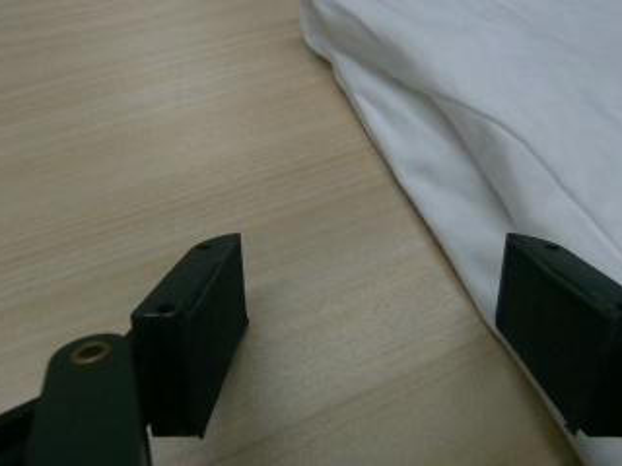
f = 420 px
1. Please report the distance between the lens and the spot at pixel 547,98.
150 millimeters.
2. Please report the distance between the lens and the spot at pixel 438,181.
132 millimeters.
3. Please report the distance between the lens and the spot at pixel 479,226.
122 millimeters.
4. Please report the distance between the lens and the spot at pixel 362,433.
92 millimeters.
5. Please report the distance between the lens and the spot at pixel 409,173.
134 millimeters.
